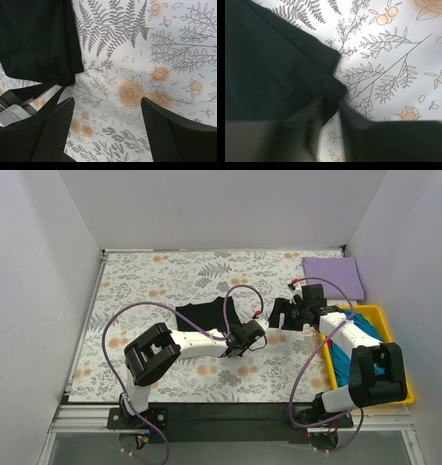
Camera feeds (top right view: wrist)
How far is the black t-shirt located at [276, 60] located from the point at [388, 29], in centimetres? 11.9 cm
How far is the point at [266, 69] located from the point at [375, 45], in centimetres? 12.1 cm
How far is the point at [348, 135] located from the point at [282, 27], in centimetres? 12.8 cm
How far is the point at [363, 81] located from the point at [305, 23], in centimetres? 8.8 cm
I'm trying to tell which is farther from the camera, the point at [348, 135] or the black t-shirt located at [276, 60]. The black t-shirt located at [276, 60]
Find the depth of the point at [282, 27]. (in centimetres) 14.2 cm
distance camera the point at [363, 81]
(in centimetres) 14.0 cm
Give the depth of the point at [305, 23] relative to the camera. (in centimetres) 14.4 cm
